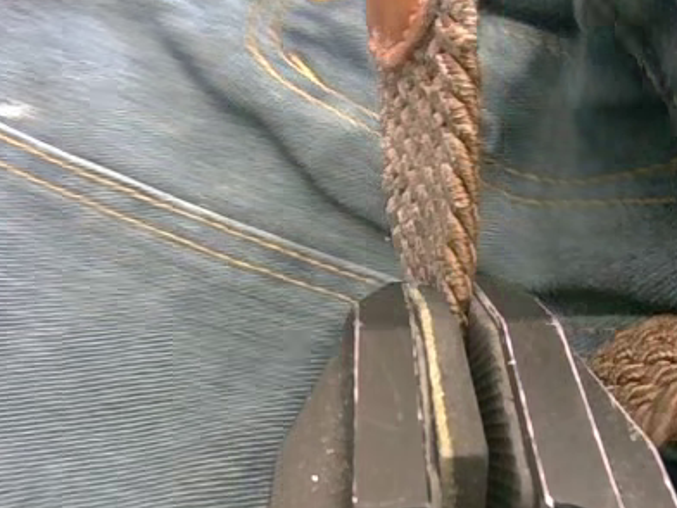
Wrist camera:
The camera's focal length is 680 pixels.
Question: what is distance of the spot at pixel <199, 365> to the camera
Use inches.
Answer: roughly 5.5 inches

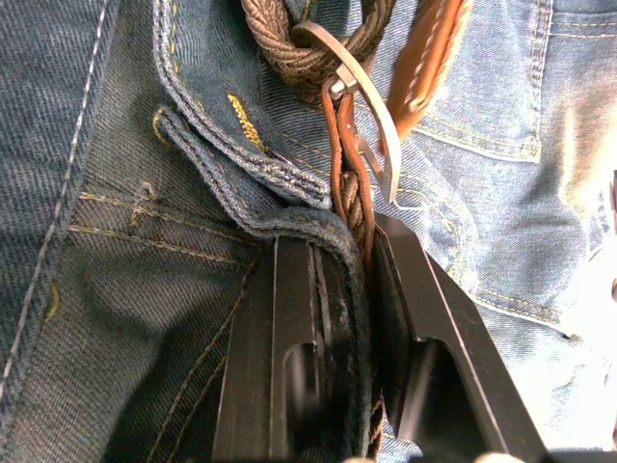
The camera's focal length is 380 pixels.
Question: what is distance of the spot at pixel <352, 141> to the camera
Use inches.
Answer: roughly 3.1 inches

